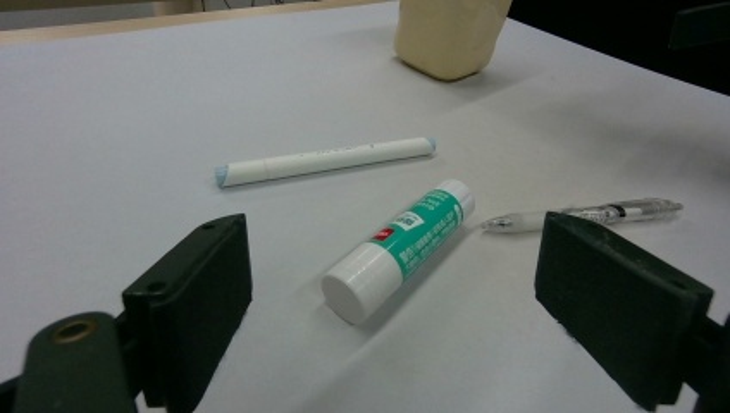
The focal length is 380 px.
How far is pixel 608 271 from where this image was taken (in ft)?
0.246

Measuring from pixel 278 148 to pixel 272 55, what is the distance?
15.8 cm

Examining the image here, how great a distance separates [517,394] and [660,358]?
98 millimetres

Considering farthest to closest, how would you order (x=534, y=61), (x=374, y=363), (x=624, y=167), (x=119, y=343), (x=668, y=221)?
(x=534, y=61) → (x=624, y=167) → (x=668, y=221) → (x=374, y=363) → (x=119, y=343)

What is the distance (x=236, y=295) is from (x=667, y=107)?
1.594 feet

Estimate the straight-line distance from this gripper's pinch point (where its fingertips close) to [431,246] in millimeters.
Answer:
72

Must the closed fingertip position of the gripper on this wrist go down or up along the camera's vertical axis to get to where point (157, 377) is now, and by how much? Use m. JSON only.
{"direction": "down", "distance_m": 0.021}

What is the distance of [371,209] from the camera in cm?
22.1

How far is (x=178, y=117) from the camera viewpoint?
0.871ft

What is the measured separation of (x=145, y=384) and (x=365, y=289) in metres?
0.098

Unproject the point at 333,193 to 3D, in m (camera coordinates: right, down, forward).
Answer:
(-0.019, -0.008, 0.227)

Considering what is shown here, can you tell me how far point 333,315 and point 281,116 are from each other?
0.174m

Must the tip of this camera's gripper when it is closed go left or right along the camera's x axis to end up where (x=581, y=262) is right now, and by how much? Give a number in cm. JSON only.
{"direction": "right", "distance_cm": 3.8}

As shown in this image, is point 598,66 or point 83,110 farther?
point 598,66

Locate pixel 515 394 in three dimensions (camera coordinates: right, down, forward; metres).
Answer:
(0.061, 0.076, 0.151)

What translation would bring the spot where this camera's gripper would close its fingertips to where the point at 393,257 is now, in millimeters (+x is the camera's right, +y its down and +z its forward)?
(3, 15, 51)

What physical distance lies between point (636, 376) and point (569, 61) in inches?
19.53

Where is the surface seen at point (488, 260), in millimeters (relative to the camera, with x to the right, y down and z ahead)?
(67, 29, 202)

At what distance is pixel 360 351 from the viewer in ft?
0.511

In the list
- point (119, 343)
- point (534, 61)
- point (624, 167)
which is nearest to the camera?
point (119, 343)

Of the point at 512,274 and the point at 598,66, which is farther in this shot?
the point at 598,66

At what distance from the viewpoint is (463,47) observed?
347 millimetres

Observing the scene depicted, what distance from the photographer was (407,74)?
0.374 metres

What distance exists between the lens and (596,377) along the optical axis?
16.1 centimetres

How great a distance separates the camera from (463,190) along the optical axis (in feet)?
0.672

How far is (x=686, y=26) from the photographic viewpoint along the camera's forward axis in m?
0.260

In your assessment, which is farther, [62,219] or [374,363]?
[62,219]
